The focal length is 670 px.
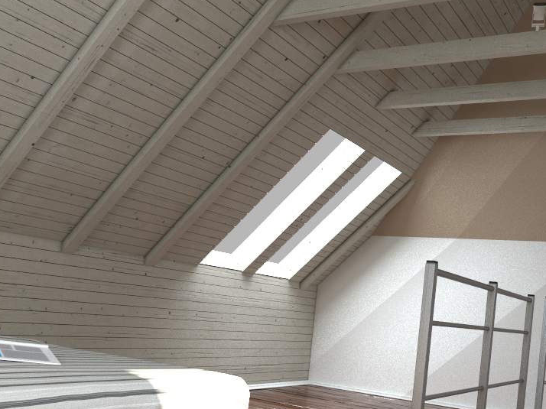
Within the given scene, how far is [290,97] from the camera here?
11.9 feet

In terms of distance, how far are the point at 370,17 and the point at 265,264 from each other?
7.51ft

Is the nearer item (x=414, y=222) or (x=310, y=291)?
(x=414, y=222)

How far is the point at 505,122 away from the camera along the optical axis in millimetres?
4279

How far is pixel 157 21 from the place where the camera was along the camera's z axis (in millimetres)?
2829

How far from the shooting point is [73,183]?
324 cm

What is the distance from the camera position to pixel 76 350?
1.83 metres

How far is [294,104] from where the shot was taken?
3618 millimetres

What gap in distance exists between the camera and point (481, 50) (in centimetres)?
319

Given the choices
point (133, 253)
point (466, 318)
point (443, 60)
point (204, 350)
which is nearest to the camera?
point (443, 60)

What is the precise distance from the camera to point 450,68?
14.0 feet

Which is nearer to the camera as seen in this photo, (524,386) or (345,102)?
(524,386)

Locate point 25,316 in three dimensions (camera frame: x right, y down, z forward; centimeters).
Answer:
(-121, 55, 331)

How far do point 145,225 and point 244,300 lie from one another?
1291 millimetres

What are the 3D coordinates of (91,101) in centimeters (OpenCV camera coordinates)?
(-75, -42, 295)

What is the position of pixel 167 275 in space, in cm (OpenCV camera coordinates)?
(-65, 44, 416)

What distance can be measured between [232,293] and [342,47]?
195 cm

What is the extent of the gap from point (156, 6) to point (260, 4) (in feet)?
1.62

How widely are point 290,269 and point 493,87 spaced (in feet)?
7.31

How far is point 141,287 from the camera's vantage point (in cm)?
397

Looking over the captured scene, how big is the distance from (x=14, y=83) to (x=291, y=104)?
4.68 feet

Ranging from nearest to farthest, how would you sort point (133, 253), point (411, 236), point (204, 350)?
point (133, 253), point (204, 350), point (411, 236)

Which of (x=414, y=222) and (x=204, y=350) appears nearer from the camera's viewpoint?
(x=204, y=350)
